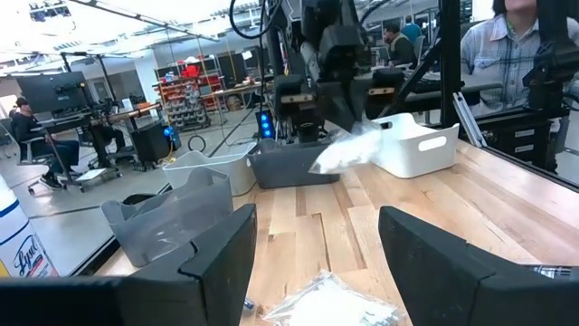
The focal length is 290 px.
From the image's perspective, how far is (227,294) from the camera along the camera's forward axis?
7.4cm

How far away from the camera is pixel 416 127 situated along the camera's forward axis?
0.524 meters

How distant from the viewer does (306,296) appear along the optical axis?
10.94 inches

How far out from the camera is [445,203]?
14.33 inches

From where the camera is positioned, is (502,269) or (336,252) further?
(336,252)

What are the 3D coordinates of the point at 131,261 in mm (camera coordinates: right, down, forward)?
(-218, 130, 395)

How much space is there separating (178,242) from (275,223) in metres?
0.144

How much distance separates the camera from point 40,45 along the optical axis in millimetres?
3419

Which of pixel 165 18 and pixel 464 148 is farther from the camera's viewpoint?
pixel 165 18

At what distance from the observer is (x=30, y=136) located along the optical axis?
305.6 cm

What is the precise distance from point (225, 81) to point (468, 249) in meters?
4.076

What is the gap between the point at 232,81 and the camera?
386.7 cm

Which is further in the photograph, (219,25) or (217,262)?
(219,25)

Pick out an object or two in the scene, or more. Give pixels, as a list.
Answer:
- person (511, 45)

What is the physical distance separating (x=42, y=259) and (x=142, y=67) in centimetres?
412.3

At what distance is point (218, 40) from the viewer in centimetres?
379.4

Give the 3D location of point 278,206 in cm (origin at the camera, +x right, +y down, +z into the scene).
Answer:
(-2.0, 5.9, 43.1)

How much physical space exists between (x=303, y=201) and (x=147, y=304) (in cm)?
39.5
